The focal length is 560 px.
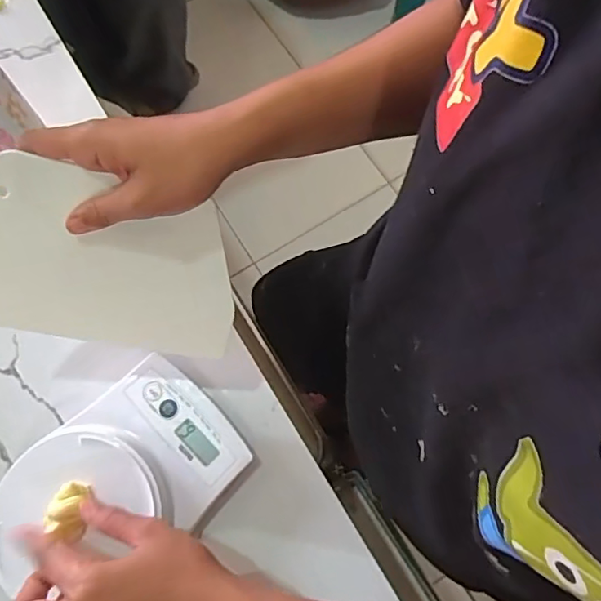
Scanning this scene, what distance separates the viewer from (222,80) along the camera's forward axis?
1610 millimetres

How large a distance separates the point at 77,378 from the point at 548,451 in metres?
0.394

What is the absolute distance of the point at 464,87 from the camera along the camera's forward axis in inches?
7.90

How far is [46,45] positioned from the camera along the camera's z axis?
1.861 ft

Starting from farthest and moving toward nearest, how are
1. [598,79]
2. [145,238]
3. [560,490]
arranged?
[145,238] → [560,490] → [598,79]

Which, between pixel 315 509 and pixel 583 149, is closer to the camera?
pixel 583 149

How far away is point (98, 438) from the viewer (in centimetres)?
41.7

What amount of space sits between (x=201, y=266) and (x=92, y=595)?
20.2 cm

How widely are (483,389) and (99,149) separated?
0.765ft

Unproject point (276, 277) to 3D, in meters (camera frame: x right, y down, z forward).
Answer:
(-0.034, -0.032, 0.772)

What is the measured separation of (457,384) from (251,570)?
271mm

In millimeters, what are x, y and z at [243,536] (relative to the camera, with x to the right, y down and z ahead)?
(-44, 181, 434)

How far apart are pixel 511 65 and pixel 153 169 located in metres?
0.196

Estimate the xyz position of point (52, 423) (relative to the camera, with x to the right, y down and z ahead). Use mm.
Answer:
(-206, 102, 462)

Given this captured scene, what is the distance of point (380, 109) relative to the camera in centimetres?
35.5

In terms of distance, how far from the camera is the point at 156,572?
1.080 feet

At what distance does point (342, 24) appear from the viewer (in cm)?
164.8

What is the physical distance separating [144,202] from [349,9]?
1.547 metres

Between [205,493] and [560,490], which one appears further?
[205,493]

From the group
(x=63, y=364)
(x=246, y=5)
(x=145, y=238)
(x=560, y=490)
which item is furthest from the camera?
(x=246, y=5)

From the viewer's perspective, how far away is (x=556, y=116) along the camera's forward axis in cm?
17.0

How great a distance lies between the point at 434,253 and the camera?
0.233 metres

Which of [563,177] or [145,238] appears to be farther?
[145,238]
